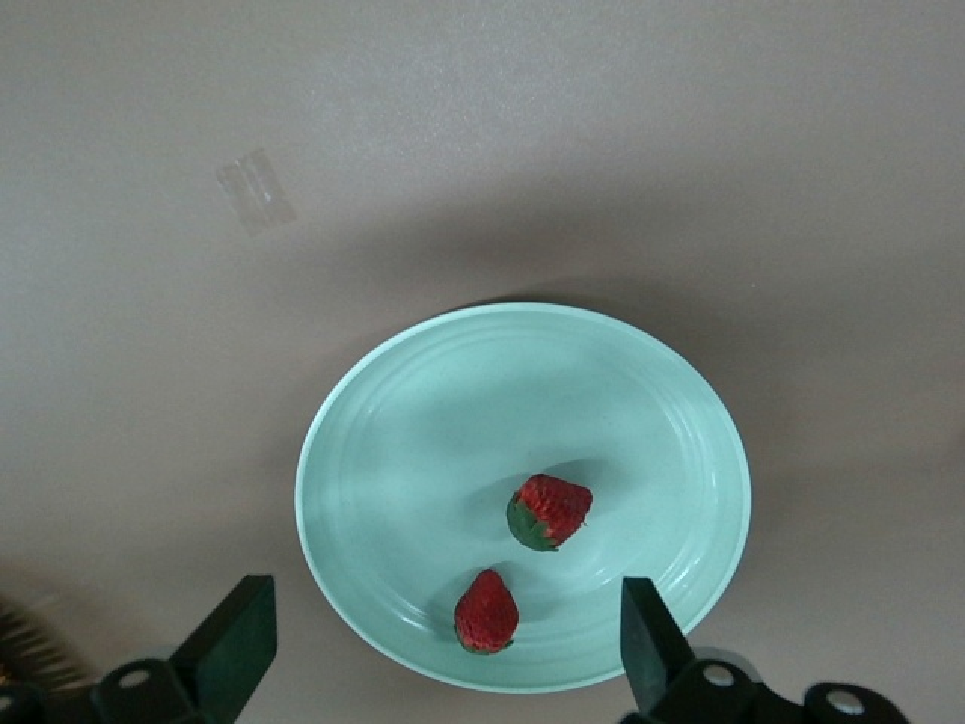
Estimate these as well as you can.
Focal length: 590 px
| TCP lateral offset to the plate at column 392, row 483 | Left by 3 cm. |
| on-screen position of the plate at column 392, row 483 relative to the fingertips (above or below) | Above. |
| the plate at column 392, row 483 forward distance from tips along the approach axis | 11 cm. |
